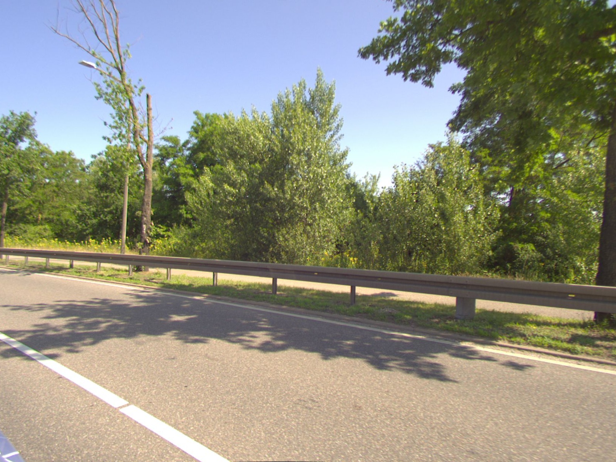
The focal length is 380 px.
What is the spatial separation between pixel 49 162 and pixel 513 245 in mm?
44474

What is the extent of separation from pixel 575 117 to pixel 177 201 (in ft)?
84.1

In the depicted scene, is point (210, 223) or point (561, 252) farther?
point (210, 223)

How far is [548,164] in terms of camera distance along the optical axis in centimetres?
1571

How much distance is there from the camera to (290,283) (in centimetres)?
1139

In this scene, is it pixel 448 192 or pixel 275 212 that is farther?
pixel 275 212

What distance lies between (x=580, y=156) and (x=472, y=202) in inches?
135

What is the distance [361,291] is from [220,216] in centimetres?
937

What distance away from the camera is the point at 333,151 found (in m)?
16.4

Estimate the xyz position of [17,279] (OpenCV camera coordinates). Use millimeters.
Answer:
(-9743, 1571, 12293)

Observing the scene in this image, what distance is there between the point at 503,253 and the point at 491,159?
4045 millimetres

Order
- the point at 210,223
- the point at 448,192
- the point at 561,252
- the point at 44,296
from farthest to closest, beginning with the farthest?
the point at 210,223, the point at 561,252, the point at 448,192, the point at 44,296

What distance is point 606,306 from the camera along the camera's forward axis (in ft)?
15.6

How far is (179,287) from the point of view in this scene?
9.31 meters

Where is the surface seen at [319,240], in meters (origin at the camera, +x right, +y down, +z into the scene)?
(0.43, 0.35, 15.13)

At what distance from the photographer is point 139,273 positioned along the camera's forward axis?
1260cm

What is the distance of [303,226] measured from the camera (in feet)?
56.3

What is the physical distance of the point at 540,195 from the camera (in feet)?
41.5

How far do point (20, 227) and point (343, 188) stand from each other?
126 feet

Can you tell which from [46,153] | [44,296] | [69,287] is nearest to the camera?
[44,296]

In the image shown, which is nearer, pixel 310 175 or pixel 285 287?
pixel 285 287

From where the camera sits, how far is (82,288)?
10.1 metres

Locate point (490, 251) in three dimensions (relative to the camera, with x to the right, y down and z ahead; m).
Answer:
(5.62, 0.61, 12.28)
